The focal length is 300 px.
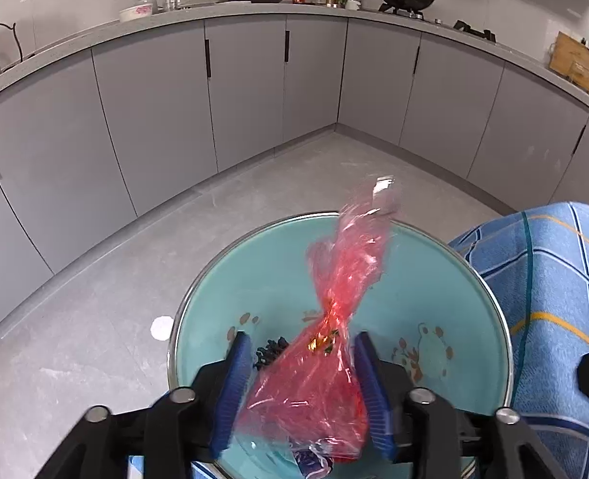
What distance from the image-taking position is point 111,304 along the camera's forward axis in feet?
2.776

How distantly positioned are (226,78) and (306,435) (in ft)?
3.810

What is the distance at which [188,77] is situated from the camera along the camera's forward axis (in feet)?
2.881

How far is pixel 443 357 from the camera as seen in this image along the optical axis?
0.229 meters

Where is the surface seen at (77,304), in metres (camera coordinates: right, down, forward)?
(-0.766, 0.208, 0.829)

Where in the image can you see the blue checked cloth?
(556, 296)

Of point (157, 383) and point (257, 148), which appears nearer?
point (157, 383)

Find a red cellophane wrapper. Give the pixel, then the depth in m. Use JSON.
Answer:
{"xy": [324, 350], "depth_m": 0.117}

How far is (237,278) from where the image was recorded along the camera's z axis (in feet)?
0.733

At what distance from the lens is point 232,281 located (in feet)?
0.721

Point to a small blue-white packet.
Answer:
(312, 466)

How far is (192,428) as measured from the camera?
6.4 centimetres

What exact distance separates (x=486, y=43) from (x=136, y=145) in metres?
1.425

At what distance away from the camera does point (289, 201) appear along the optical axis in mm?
1249

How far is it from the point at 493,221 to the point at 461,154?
1.138 meters

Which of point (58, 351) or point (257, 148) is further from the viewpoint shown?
point (257, 148)

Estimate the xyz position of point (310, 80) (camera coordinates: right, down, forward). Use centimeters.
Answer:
(7.6, -79.2, 132.8)

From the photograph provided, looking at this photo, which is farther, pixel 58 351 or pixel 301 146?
pixel 301 146

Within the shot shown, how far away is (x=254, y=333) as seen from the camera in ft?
0.894

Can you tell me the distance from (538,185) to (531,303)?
1304 mm

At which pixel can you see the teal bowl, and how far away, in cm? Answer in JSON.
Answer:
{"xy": [261, 267], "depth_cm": 24.1}
